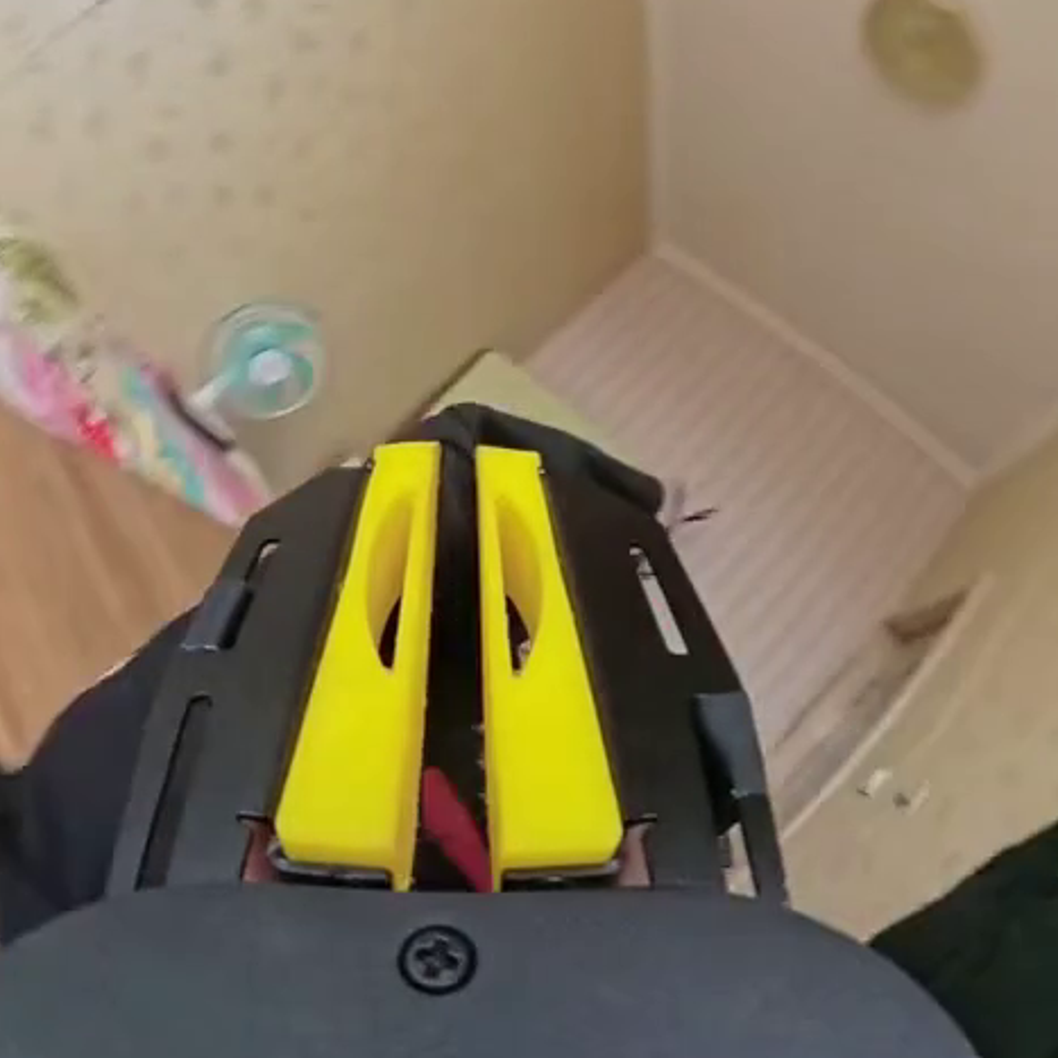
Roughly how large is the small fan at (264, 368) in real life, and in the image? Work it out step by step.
Physical span ≈ 35.1 cm
Edges: (208, 351), (318, 386)
Apparent span = sqrt((318 - 208)^2 + (386 - 351)^2) = 115 px
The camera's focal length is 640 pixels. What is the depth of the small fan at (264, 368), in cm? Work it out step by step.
Depth = focal length * physical span / apparent span = 640 * 35.1 / 115 = 195.3 cm
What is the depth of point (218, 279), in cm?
186.4
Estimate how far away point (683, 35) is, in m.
2.20
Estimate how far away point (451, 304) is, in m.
2.68
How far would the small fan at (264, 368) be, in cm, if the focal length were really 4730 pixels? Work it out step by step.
Depth = focal length * physical span / apparent span = 4730 * 35.1 / 115 = 1443.7 cm
